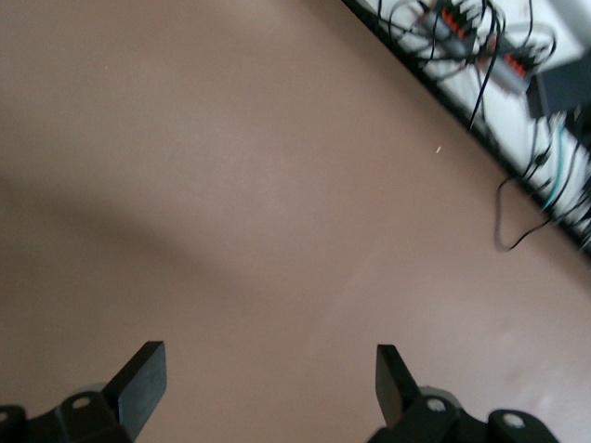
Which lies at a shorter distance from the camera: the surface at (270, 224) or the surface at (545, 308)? Measured from the camera, the closer of the surface at (270, 224) and the surface at (545, 308) is the surface at (270, 224).
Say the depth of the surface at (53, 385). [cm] From where the picture was taken, the surface at (53, 385) is about 45.0 cm away.
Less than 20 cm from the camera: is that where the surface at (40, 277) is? no
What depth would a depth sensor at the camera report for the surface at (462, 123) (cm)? The camera is separated from the surface at (462, 123) by 58.4 cm.
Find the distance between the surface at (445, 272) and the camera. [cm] The z-distance from the camera to the surface at (445, 272) is 61.2 cm.
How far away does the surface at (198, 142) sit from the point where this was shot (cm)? The z-distance from the camera to the surface at (198, 142) is 46.6 cm.
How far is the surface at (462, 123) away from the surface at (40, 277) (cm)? The distance of the surface at (462, 123) from the surface at (40, 277) is about 64.2 cm.
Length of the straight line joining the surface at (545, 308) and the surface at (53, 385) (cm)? The distance of the surface at (545, 308) from the surface at (53, 385) is about 83.8 cm.
